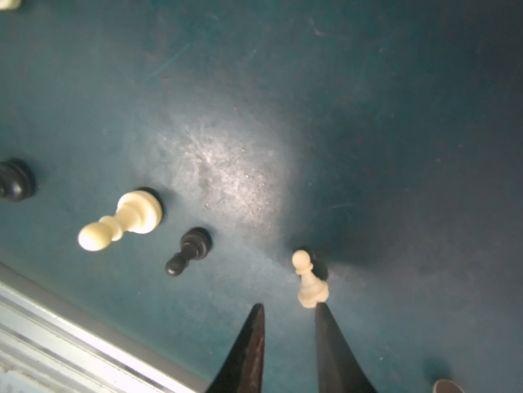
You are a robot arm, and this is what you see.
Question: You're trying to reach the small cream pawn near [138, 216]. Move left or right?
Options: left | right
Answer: left

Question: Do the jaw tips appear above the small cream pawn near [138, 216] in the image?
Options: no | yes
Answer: no

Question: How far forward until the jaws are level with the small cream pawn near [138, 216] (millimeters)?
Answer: 31 millimeters.

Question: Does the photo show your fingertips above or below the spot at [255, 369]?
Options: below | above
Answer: above

